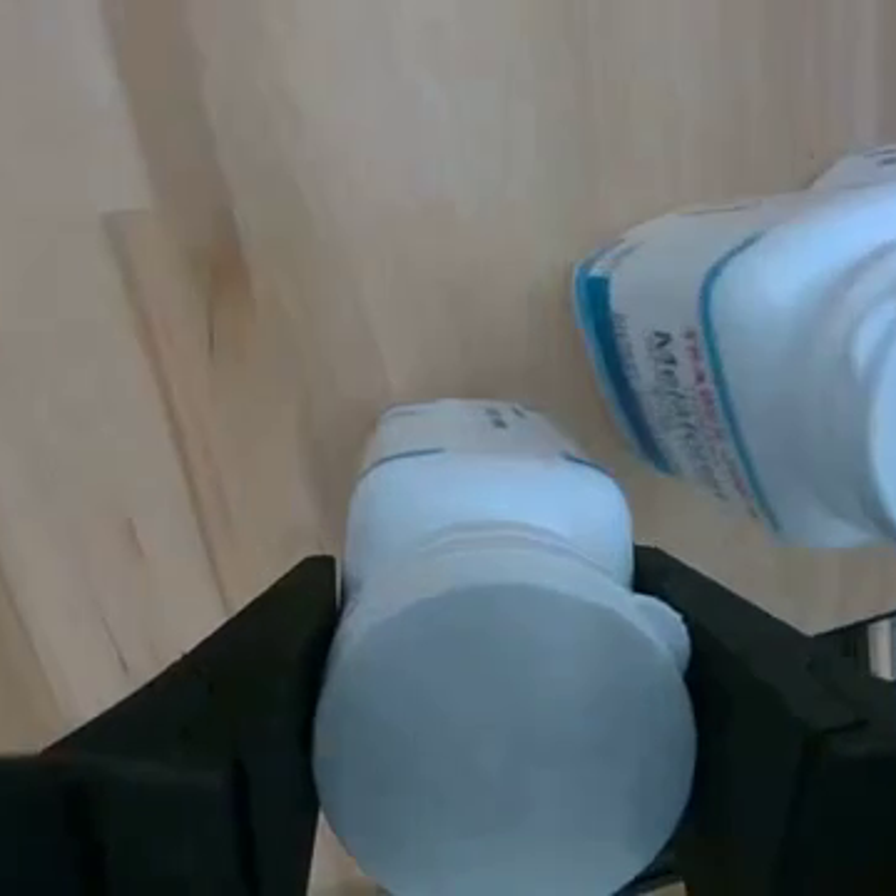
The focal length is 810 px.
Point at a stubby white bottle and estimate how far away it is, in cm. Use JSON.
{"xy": [501, 710], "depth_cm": 7.3}
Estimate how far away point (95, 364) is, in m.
0.296
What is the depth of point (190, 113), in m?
0.283
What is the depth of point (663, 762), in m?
0.075
